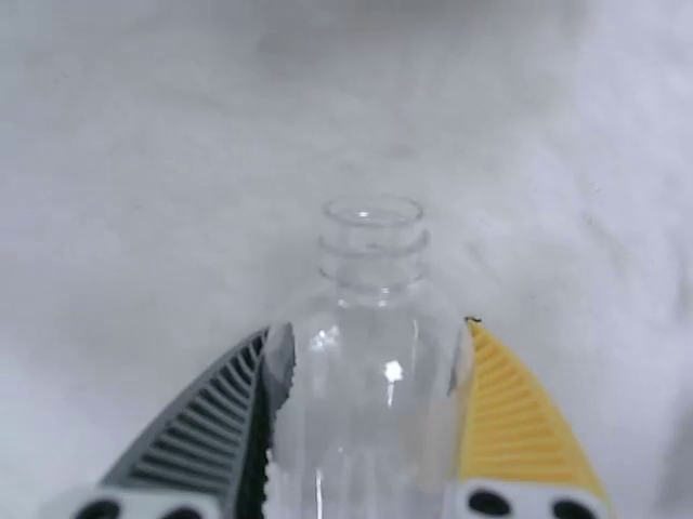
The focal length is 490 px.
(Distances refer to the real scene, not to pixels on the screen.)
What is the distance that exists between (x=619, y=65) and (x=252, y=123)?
8.7 cm

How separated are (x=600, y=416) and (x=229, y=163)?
0.129m

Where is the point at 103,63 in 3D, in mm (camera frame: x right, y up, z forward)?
(-58, 46, 115)

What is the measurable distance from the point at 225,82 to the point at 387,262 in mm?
66

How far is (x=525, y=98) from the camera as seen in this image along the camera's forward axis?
116 mm

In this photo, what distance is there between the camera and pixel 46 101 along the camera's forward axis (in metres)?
0.118

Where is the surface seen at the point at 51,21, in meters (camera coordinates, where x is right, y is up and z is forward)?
(-0.069, 0.055, 0.112)

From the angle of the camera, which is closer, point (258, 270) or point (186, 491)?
point (186, 491)

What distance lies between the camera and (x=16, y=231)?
0.129 metres

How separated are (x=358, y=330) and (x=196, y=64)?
0.257 ft

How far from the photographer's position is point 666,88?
11.5 cm

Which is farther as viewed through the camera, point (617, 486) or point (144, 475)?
point (617, 486)

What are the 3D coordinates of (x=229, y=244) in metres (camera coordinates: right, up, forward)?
(-0.032, 0.004, 0.130)

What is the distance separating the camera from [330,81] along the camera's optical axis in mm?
116

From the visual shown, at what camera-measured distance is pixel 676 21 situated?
0.360 ft

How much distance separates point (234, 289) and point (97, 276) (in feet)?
0.121

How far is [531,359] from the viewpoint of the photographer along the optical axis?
0.141 m

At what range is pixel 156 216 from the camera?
0.419ft

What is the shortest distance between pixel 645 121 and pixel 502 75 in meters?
0.037

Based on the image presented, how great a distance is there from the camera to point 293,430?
12.6 centimetres
